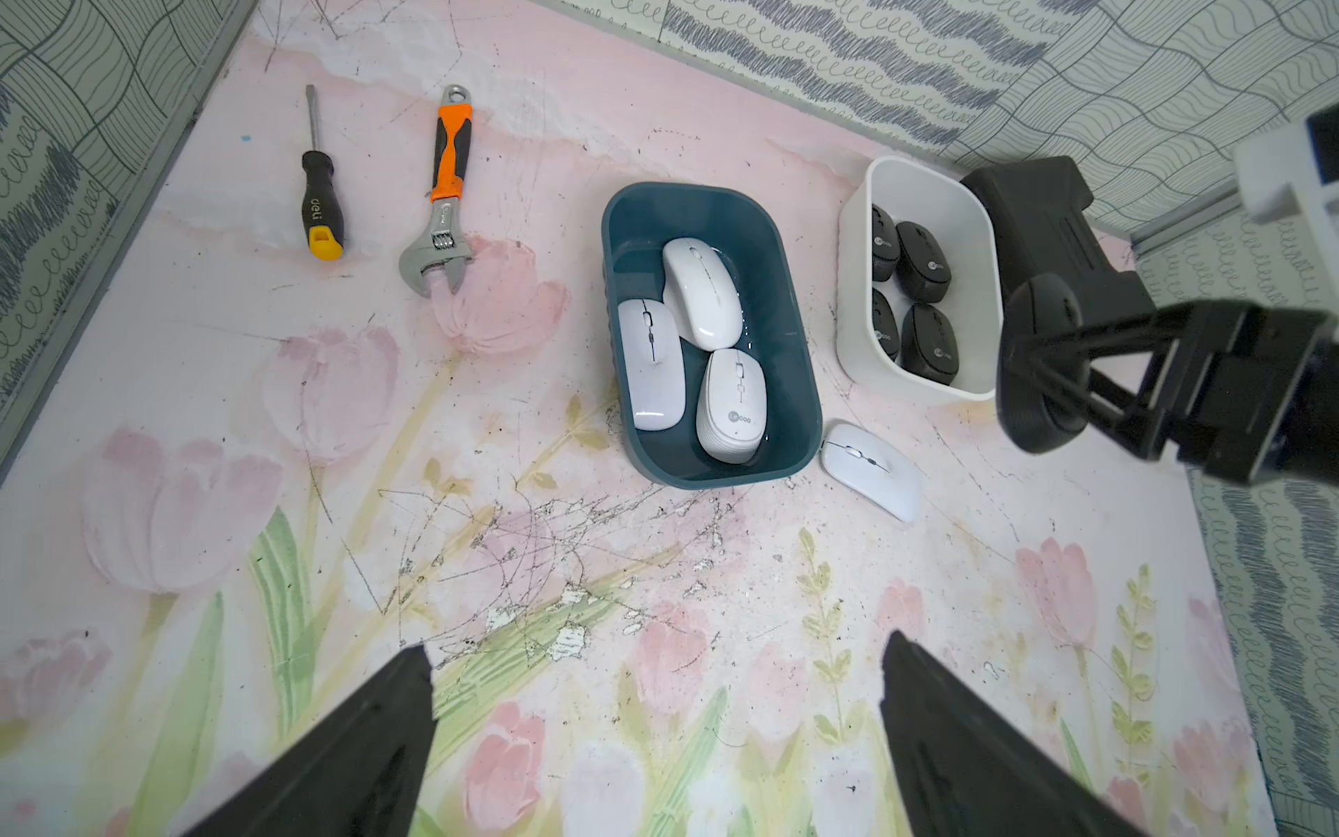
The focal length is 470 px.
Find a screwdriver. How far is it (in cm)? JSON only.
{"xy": [323, 216], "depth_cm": 35.1}
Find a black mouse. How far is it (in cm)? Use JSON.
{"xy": [1039, 423], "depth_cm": 26.3}
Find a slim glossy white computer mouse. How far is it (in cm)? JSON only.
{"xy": [653, 350], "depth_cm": 39.7}
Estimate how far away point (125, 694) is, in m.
0.270
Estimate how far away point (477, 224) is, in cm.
41.2
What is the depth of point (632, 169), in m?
0.478
